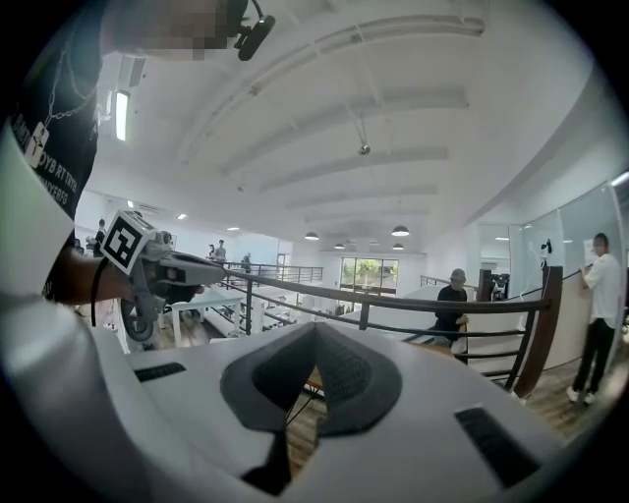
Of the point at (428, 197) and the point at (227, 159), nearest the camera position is the point at (227, 159).
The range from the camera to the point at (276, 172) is 4.21m.
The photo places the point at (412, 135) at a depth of 2.23m.
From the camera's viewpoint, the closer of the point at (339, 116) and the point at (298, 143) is the point at (339, 116).
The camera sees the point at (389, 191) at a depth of 4.46m.
